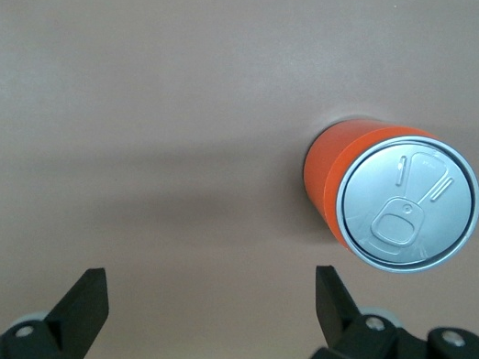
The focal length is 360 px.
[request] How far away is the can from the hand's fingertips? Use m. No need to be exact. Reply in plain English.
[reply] About 0.31 m from the can.
